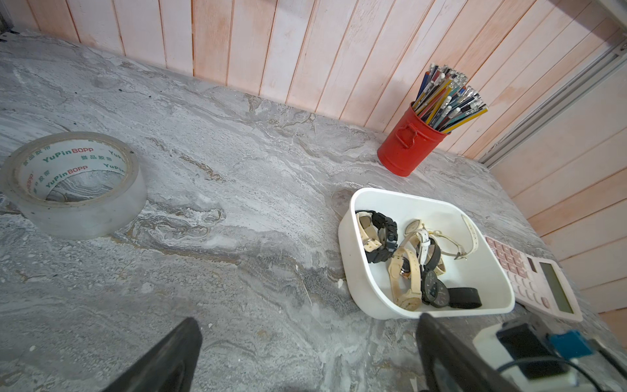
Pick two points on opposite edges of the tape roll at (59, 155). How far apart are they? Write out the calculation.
Real span ≈ 10.4 cm
Edge pixels: (57, 134), (87, 238)
Apparent span = √((87 - 57)² + (238 - 134)²) = 108 px
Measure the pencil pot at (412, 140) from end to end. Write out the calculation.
Real span ≈ 10.9 cm
Edge pixels: (387, 168), (425, 123)
Apparent span = √((425 - 387)² + (168 - 123)²) = 59 px
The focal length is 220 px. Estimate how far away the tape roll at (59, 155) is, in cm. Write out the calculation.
Depth = focal length × real span / apparent span = 220 × 10.4 / 108 = 21.2 cm
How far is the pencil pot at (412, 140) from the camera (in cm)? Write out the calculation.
Depth = focal length × real span / apparent span = 220 × 10.9 / 59 = 40.6 cm
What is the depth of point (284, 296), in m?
0.253
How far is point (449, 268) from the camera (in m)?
0.369
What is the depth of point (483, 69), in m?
0.517
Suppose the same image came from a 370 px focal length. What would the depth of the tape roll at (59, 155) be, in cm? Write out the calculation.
Depth = focal length × real span / apparent span = 370 × 10.4 / 108 = 35.6 cm
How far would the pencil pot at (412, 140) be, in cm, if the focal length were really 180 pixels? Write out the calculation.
Depth = focal length × real span / apparent span = 180 × 10.9 / 59 = 33.3 cm
